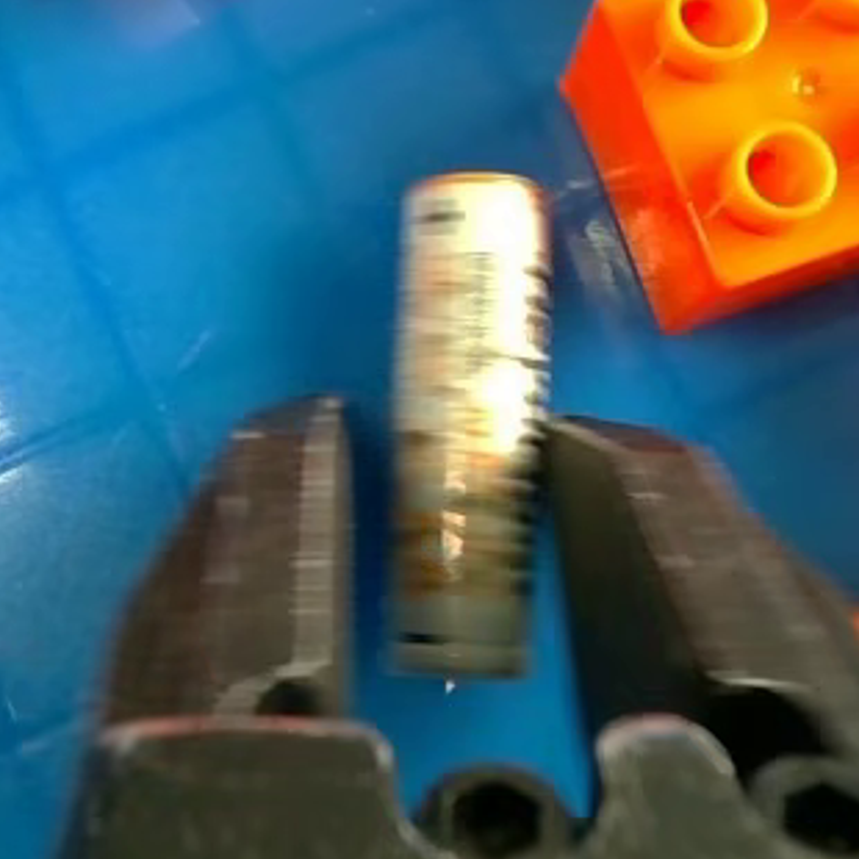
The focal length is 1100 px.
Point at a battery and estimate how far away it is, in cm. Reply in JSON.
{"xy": [469, 422], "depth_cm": 10.2}
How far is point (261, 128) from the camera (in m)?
0.120
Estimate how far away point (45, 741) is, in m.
0.107
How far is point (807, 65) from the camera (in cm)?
10.2
